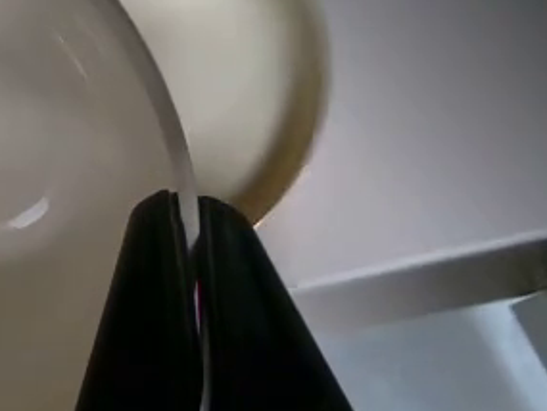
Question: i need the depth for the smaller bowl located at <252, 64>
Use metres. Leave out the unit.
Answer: 0.261

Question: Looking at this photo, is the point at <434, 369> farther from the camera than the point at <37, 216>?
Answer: Yes

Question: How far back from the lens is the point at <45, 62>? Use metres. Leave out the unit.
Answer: 0.159

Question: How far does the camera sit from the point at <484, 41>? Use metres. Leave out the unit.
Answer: 0.249

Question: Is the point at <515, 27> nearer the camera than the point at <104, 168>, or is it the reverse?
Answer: point at <104, 168>

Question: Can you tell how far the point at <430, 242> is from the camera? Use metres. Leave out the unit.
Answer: 0.237

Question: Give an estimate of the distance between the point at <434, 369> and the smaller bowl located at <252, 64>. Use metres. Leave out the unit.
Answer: 0.423

